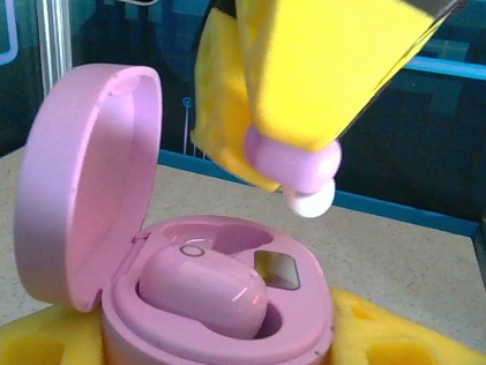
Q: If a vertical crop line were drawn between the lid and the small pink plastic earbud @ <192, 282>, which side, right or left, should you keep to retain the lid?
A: Left
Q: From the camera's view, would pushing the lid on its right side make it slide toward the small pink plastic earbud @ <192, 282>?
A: No
